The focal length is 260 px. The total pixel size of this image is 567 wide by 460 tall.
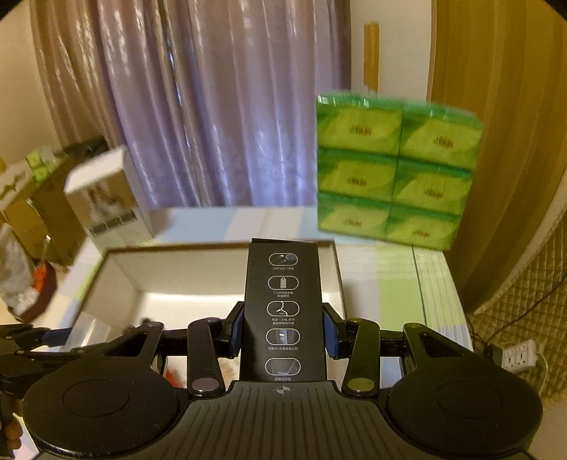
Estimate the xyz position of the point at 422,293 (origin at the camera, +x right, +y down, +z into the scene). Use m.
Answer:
(0.229, 0.080, 0.389)

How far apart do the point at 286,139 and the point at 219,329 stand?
4.321ft

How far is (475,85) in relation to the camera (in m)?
0.32

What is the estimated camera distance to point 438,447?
0.108ft

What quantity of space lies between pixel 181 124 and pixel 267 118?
1.459 feet

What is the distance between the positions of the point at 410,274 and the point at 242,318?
0.39 m

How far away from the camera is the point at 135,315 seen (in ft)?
1.30

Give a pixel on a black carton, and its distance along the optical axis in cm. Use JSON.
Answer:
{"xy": [284, 311], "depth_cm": 11.8}

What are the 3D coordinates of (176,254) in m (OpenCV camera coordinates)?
(-0.148, 0.013, 0.349)

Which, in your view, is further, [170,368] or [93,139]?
[93,139]

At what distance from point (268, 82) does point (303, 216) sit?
0.89 meters

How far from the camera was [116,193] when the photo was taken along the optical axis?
422mm

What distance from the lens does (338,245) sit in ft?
1.58

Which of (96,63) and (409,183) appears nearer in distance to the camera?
(409,183)

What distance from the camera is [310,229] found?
0.52 metres

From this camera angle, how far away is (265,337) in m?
0.11

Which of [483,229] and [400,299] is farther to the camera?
[483,229]

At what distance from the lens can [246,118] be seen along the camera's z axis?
123.8 centimetres
